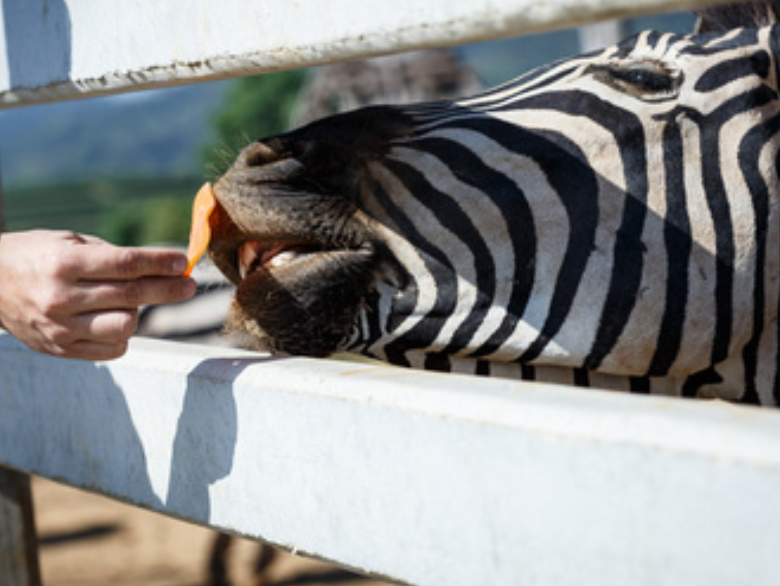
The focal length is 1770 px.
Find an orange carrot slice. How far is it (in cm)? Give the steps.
Position in the image: (200, 226)
Endpoints: (188, 274), (207, 183)
Size in the image = sqrt((207 - 188)^2 + (274 - 183)^2) = 93 px
True size: about 6.5 cm
Depth = focal length * true size / size in the image = 1770 * 6.5 / 93 = 123.7 cm
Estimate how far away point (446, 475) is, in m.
0.970
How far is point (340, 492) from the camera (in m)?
1.033
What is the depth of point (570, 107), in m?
1.372
